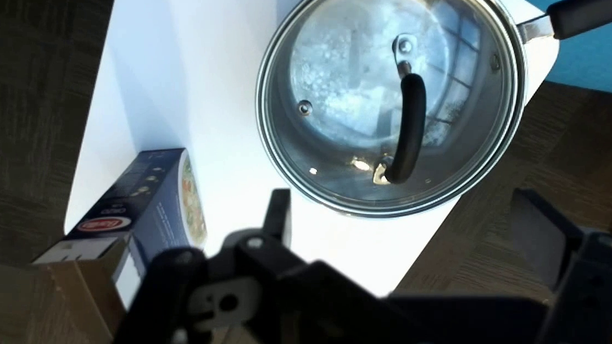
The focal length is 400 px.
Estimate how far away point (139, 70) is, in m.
0.336
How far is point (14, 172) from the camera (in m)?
1.053
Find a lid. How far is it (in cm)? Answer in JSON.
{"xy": [399, 21], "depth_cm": 31.8}
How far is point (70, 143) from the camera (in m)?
1.024
